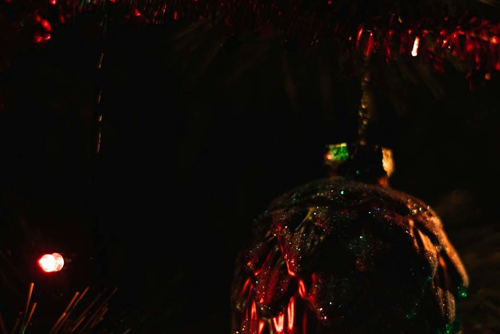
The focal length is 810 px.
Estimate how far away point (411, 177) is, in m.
0.311
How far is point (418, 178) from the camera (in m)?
0.312
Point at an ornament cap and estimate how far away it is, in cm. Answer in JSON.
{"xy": [360, 162], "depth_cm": 22.8}
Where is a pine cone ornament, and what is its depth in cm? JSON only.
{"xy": [347, 320], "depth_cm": 20.3}
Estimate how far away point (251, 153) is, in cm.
30.2
